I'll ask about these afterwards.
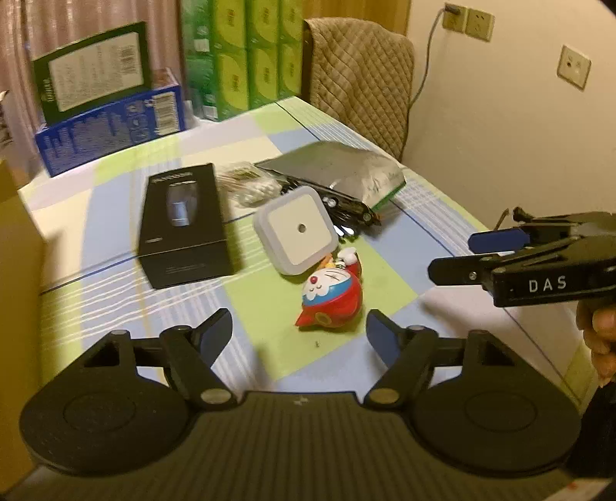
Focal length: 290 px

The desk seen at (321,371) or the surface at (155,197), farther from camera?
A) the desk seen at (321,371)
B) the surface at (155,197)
B)
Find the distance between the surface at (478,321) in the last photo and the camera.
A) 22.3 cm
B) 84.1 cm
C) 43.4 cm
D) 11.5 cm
A)
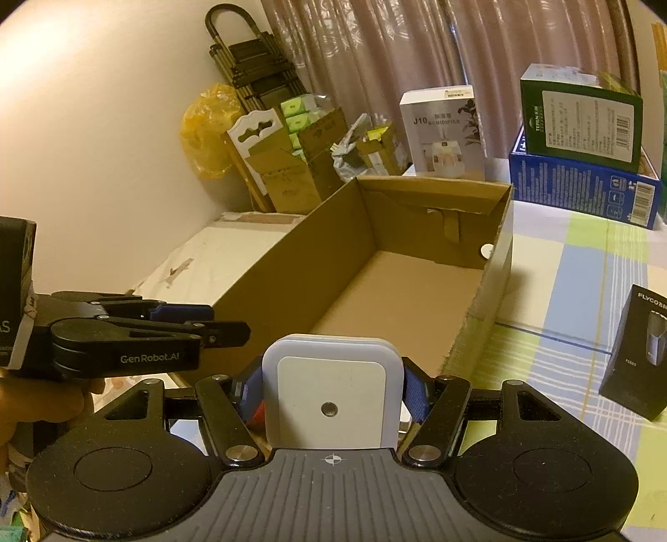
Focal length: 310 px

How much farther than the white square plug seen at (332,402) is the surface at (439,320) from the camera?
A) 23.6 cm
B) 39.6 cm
A)
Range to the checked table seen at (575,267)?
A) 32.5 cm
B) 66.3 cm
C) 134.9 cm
A)
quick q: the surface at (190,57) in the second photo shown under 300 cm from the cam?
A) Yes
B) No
A)
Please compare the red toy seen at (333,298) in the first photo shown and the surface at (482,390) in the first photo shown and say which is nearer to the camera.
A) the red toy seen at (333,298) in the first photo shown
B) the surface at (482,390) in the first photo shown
B)
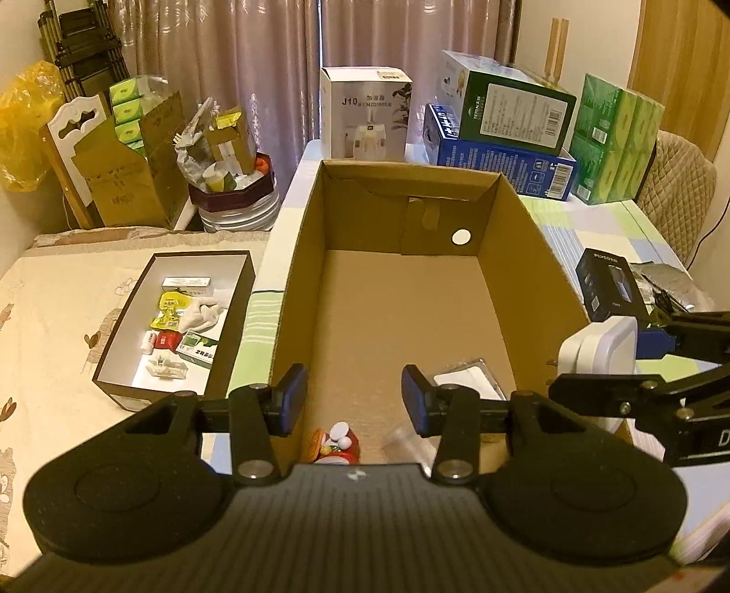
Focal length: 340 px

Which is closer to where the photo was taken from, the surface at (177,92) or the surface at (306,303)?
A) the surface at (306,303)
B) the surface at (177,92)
A)
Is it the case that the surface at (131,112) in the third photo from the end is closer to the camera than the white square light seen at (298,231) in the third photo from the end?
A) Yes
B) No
B)
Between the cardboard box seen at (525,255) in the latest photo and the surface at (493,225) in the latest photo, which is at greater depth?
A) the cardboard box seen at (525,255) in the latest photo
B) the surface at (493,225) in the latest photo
B)
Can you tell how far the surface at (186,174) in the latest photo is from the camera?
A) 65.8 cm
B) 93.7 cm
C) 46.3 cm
B)
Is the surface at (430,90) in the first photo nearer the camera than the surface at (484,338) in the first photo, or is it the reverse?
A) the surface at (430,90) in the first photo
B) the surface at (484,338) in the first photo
B)
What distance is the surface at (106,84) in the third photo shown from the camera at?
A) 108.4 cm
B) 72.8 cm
A)
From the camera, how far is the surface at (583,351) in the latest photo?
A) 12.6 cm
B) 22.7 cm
A)
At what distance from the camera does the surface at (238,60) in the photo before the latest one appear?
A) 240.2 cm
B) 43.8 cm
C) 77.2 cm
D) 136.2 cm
D)
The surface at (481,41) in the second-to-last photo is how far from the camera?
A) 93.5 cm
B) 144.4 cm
A)
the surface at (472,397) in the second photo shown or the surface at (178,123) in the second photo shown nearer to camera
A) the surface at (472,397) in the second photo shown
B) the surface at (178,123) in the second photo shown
A)
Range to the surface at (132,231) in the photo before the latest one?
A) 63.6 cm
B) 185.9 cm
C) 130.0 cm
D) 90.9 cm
C)
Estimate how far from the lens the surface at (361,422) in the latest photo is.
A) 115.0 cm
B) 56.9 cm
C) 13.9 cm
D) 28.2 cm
D)
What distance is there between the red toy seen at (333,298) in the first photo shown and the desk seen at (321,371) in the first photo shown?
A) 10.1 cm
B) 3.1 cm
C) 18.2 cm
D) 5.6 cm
D)
